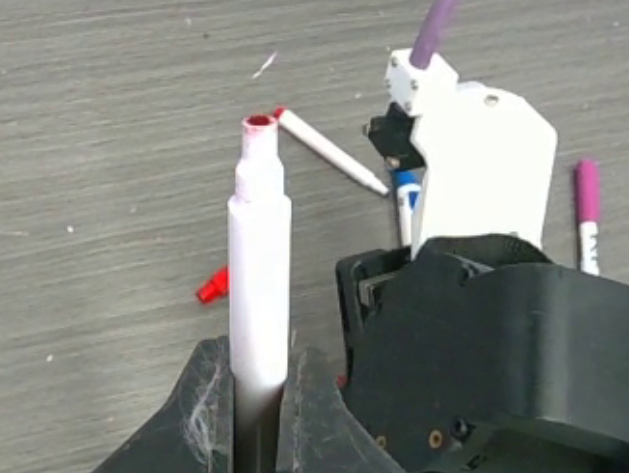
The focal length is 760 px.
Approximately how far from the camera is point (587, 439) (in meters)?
0.165

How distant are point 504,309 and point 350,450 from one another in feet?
0.277

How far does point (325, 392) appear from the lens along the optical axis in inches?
4.48

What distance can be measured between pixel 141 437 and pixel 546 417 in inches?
3.70

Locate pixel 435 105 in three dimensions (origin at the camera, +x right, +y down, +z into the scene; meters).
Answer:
(0.042, -0.046, 0.274)

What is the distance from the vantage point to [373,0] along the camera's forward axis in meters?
0.510

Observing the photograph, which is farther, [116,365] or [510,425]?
[116,365]

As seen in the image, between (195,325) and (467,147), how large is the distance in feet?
0.643

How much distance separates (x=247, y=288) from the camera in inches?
4.40

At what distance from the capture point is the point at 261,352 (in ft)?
0.386

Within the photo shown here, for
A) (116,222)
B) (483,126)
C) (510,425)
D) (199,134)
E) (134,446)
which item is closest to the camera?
(134,446)

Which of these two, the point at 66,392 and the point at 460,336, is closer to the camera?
the point at 460,336

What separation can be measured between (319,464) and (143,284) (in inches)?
13.31

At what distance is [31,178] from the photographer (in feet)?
1.372

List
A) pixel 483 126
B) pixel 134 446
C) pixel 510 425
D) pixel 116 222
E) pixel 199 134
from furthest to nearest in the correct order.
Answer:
1. pixel 199 134
2. pixel 116 222
3. pixel 483 126
4. pixel 510 425
5. pixel 134 446

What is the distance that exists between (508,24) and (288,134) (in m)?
0.181

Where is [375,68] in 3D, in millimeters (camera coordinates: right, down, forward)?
(38, -107, 493)

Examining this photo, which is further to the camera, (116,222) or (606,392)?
(116,222)

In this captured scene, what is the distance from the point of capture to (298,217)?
44.5cm

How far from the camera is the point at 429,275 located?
0.630 feet

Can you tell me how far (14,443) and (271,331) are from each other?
30.5 centimetres

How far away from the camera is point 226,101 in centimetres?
46.1

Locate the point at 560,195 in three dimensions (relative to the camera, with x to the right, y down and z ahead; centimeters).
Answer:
(15.4, -2.5, 48.9)
